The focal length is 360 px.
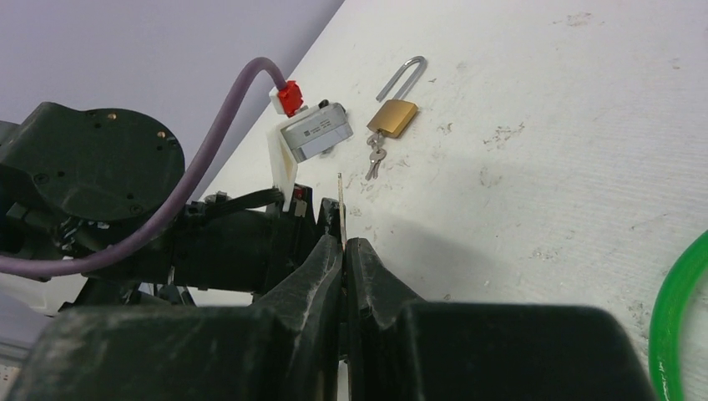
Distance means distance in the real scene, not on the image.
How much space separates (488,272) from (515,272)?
20 millimetres

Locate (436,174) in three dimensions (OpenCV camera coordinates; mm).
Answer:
(85, -26, 363)

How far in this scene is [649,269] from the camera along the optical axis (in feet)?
0.690

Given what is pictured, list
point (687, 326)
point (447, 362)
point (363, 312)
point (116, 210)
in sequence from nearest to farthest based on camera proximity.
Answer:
point (447, 362)
point (363, 312)
point (116, 210)
point (687, 326)

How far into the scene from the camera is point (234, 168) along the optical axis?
0.725m

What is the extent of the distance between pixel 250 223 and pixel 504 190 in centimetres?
20.6

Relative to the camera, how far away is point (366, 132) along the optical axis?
0.487 m

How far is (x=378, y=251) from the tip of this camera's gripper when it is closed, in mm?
212

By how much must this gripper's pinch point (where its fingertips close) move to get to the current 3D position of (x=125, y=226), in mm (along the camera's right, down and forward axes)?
(-98, -6, 11)

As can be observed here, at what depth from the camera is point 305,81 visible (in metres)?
0.730

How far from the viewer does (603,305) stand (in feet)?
0.707

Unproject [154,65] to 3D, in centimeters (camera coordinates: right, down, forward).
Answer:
(-38.3, -26.1, 69.7)

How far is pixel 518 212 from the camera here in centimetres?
28.4

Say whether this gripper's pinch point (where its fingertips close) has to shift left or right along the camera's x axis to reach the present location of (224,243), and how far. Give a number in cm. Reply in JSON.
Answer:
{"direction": "left", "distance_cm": 7.6}

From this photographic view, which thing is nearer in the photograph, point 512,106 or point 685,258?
point 685,258

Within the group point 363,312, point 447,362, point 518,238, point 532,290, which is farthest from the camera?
point 518,238

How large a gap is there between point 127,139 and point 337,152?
35.3cm

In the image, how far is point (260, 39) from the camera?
31.38 inches

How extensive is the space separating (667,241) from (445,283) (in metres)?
0.143

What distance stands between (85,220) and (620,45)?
0.400m

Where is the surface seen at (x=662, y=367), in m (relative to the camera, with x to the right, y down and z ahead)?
(0.151, 0.081, 0.174)

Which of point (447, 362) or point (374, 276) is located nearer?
point (447, 362)

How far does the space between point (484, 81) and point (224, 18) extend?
0.595 meters

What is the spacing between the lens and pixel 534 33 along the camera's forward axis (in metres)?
0.381

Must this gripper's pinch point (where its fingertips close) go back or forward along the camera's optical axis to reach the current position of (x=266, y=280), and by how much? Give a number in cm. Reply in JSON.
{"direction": "forward", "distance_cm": 7.7}

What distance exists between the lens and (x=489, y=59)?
404 millimetres

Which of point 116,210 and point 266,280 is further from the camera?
point 266,280
